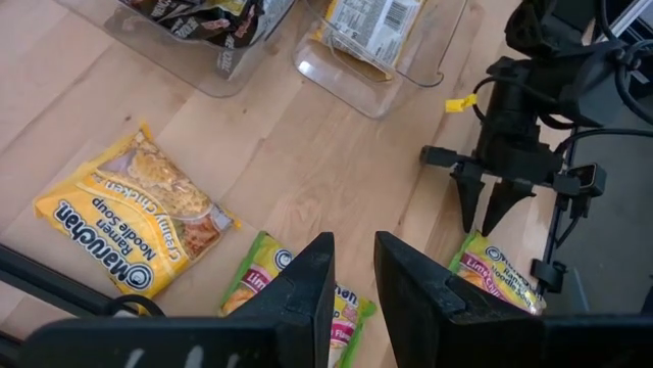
Q1. teleop here, will the yellow packet seen at [130, 209] fit between the pads at 31 centimetres open? Write 1 for yes and 0 for no.
A1. 1

Q2. What is the depth value of the yellow packet seen at [130, 209]? Roughly is fine. Don't use digits.
A2. Twenty-eight centimetres

